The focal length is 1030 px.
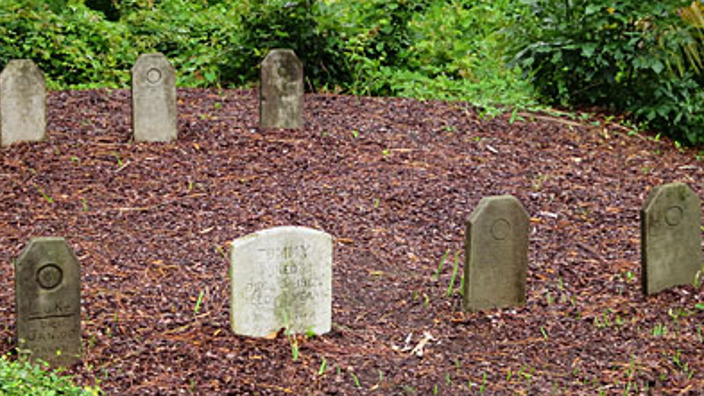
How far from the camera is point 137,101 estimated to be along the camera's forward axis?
896 cm

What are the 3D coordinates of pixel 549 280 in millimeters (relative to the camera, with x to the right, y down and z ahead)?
(1248, 525, 6633)

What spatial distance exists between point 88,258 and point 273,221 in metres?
1.37

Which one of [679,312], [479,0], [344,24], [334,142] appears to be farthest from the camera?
[479,0]

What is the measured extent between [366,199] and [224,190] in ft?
3.65

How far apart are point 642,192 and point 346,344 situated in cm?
374

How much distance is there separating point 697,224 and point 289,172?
3330mm

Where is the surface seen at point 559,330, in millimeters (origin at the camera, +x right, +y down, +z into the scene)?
(1186, 759, 5968)

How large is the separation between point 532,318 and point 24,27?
7943 millimetres

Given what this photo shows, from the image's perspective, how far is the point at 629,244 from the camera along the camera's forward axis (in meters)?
7.34

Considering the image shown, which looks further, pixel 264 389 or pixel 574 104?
pixel 574 104

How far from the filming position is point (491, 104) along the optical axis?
1081cm

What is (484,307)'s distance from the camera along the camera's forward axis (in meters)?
6.12

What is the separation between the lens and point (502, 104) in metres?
10.8

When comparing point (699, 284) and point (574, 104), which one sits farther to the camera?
point (574, 104)

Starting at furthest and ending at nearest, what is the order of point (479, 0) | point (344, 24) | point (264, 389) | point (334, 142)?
1. point (479, 0)
2. point (344, 24)
3. point (334, 142)
4. point (264, 389)

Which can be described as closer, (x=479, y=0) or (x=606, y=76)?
(x=606, y=76)

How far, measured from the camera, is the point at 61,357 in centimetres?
515

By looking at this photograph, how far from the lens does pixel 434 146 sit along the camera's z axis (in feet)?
30.6

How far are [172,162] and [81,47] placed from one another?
4067 millimetres

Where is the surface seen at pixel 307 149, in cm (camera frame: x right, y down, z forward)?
(-39, -42, 906)

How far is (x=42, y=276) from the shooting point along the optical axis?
501 centimetres

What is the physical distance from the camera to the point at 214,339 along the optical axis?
5.61 metres
